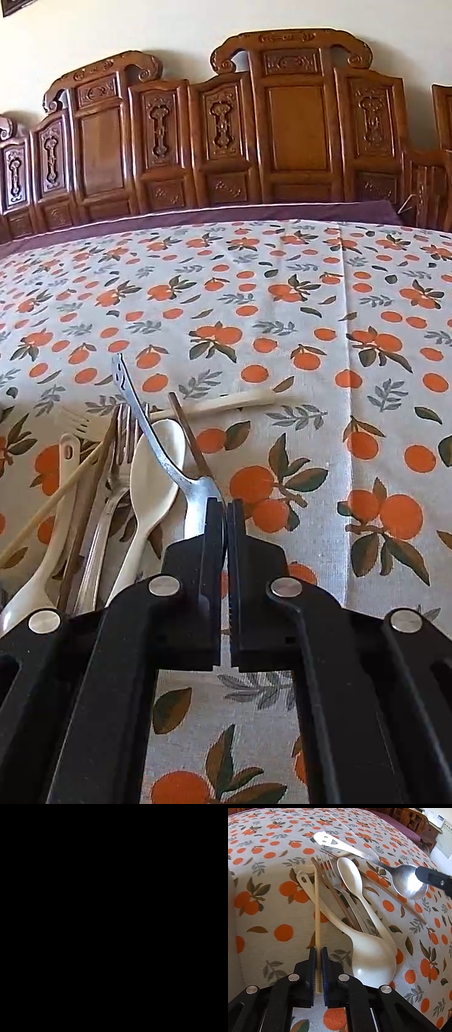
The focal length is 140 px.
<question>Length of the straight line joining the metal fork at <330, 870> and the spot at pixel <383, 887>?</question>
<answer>About 0.091 m.</answer>
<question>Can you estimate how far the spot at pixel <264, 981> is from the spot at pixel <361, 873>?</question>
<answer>About 0.205 m.</answer>
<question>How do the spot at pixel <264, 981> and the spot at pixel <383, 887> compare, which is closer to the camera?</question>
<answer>The spot at pixel <264, 981>.</answer>
